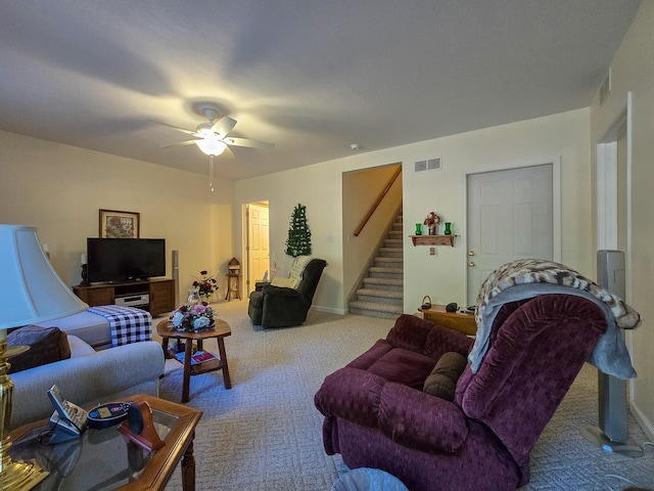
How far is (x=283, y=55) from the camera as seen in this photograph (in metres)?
2.20

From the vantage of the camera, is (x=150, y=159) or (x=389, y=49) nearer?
(x=389, y=49)

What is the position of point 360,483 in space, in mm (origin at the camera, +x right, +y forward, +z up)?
(133, 1189, -949)

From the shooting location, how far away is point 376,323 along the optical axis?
4254 mm

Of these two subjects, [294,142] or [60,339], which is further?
[294,142]

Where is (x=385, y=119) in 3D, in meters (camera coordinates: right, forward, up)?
(0.66, 3.35, 1.42)

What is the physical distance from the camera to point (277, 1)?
1.72 meters

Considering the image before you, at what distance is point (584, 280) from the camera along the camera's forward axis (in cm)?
104

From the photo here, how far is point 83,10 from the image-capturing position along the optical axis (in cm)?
176

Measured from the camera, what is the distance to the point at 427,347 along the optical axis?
1.96 m

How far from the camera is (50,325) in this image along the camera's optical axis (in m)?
2.57

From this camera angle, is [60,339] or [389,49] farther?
[389,49]

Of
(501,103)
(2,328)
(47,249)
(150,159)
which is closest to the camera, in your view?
(2,328)

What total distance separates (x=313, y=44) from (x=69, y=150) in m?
4.06

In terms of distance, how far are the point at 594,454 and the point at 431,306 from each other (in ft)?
5.48

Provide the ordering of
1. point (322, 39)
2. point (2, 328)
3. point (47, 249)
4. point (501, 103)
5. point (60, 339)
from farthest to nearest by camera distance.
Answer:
point (47, 249) → point (501, 103) → point (322, 39) → point (60, 339) → point (2, 328)

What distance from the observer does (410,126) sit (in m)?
3.56

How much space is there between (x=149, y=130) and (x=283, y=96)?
1887 mm

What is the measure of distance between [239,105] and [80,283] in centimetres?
352

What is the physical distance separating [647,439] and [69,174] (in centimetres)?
636

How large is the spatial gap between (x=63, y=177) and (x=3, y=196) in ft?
2.19

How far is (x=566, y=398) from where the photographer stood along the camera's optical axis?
2.21m

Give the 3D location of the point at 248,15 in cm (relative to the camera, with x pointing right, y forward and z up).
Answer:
(-48, 182, 140)
